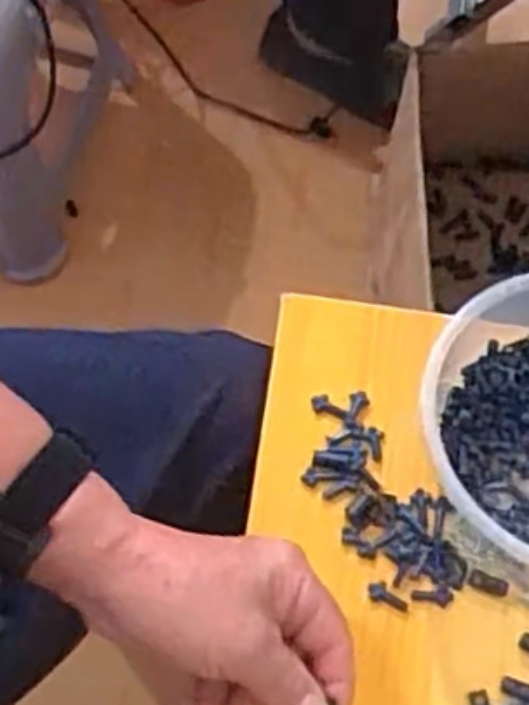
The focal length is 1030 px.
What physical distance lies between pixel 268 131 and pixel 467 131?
0.223 meters

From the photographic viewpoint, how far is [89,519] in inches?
16.32

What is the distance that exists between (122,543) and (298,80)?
857 mm

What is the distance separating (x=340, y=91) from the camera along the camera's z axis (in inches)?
45.74

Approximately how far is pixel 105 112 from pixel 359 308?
74.2 cm

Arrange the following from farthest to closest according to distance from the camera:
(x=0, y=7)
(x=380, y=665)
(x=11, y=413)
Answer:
(x=0, y=7) > (x=380, y=665) > (x=11, y=413)

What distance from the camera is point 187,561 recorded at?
0.426 metres

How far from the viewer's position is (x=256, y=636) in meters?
0.423

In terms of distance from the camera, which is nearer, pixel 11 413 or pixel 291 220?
pixel 11 413

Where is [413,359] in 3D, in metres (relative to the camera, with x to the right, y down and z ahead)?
(0.078, 0.004, 0.545)

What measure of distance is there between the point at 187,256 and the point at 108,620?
771mm

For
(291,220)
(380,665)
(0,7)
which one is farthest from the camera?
(291,220)

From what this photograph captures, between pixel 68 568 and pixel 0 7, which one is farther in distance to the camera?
pixel 0 7

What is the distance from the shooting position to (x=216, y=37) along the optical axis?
1.187 meters

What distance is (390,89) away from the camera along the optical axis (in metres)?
1.138

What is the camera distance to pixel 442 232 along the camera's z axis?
3.770 feet

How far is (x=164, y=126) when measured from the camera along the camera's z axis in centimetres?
121.1

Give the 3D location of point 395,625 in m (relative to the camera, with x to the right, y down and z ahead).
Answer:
(0.063, 0.132, 0.496)

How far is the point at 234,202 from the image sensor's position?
117.9 centimetres

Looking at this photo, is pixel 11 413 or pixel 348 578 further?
pixel 348 578

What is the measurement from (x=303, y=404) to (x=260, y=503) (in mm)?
58

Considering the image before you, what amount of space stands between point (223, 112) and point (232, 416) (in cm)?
74.5

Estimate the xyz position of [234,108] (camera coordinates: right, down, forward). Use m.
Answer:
(-0.037, -0.284, 1.212)
